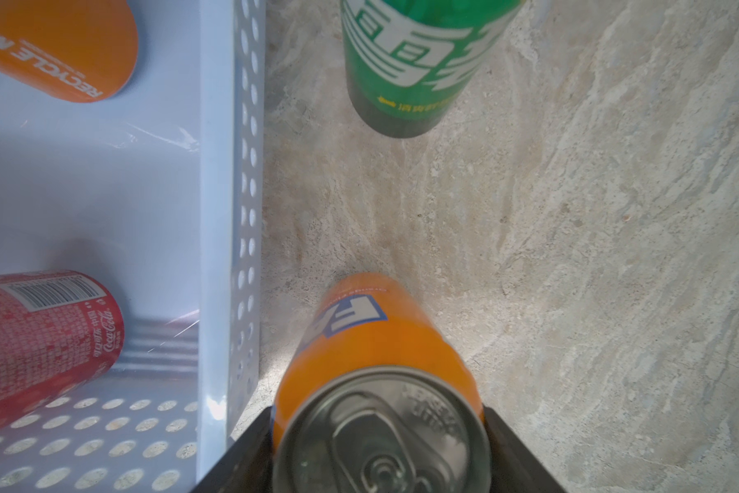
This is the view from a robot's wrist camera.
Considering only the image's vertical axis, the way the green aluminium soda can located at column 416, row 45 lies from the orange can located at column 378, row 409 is up.
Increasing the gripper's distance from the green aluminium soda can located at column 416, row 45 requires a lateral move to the left.
